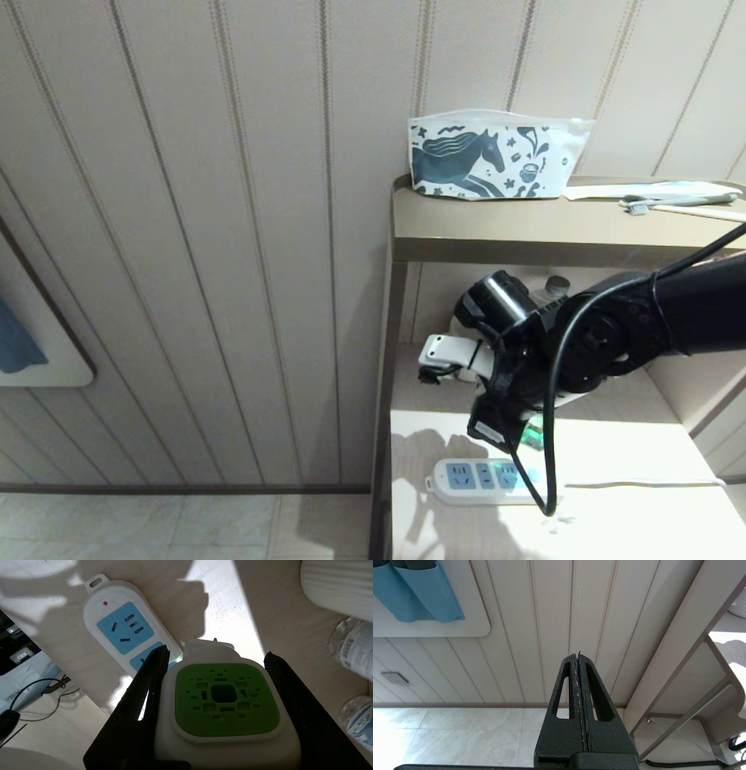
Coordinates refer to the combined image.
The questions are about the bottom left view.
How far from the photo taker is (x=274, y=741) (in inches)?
2.91

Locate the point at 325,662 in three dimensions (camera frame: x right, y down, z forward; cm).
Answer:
(20.2, -0.4, 30.7)

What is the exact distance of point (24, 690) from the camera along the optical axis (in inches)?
30.13

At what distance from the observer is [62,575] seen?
18.5 cm

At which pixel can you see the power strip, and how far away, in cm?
(124, 627), 19.2 cm

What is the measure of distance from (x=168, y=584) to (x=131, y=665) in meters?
0.085

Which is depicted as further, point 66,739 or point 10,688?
point 66,739

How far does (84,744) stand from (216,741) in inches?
56.91

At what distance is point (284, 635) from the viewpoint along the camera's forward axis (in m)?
0.270

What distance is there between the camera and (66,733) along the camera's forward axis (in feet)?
4.128

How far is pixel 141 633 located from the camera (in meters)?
0.197

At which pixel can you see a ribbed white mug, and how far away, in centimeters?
(354, 580), 17.0 centimeters

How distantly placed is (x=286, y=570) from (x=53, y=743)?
4.755 feet

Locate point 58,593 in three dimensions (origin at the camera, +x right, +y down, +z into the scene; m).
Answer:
(-0.108, -0.060, 0.191)

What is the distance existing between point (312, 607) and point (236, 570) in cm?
11.5

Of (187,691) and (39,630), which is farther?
(39,630)

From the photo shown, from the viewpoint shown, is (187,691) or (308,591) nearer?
(187,691)

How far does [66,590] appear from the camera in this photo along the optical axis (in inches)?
7.54

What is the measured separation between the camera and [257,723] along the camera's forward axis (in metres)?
0.077
